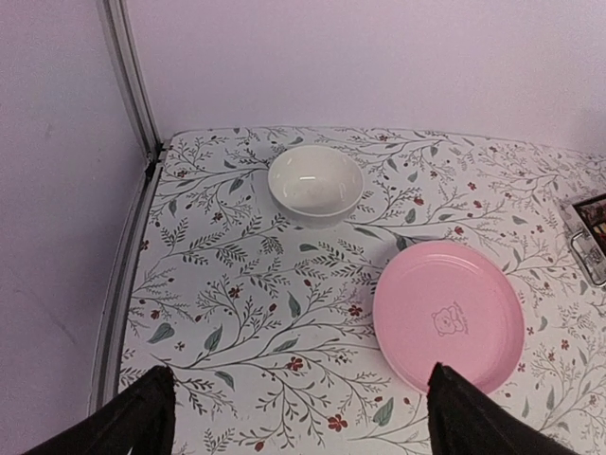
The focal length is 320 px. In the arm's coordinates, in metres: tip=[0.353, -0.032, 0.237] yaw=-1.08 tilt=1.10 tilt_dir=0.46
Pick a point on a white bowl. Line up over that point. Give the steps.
White bowl: pixel (316, 184)
Spot straight below the gripper: (289, 419)
Gap right in the image ≈ 0.032 m
Gap up in the image ≈ 0.285 m
Image right, in the arm's axes = (cos(yaw), sin(yaw)) = (cos(-1.08), sin(-1.08)) = (0.471, -0.882)
Image up, in the arm's axes = (-sin(yaw), cos(yaw)) = (0.882, 0.471)
Move = gap right * image right + gap up * image up = 0.032 * (0.471, -0.882) + 0.285 * (0.882, 0.471) = (0.266, 0.106) m
Target = tip + move = (0.353, -0.032) + (0.266, 0.106) = (0.619, 0.074) m
Length of the move = sqrt(0.266^2 + 0.106^2) = 0.286 m
Lined up before the move (within 0.02 m)? 0.286 >= 0.02, so no
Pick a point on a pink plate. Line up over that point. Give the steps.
Pink plate: pixel (447, 308)
Spot straight below the gripper: (289, 419)
Gap right in the image ≈ 0.185 m
Gap up in the image ≈ 0.115 m
Image right, in the arm's axes = (cos(yaw), sin(yaw)) = (cos(-1.08), sin(-1.08)) = (0.471, -0.882)
Image up, in the arm's axes = (-sin(yaw), cos(yaw)) = (0.882, 0.471)
Move = gap right * image right + gap up * image up = 0.185 * (0.471, -0.882) + 0.115 * (0.882, 0.471) = (0.189, -0.109) m
Target = tip + move = (0.353, -0.032) + (0.189, -0.109) = (0.542, -0.141) m
Length of the move = sqrt(0.189^2 + (-0.109)^2) = 0.218 m
Lined up before the move (within 0.02 m)? 0.218 >= 0.02, so no
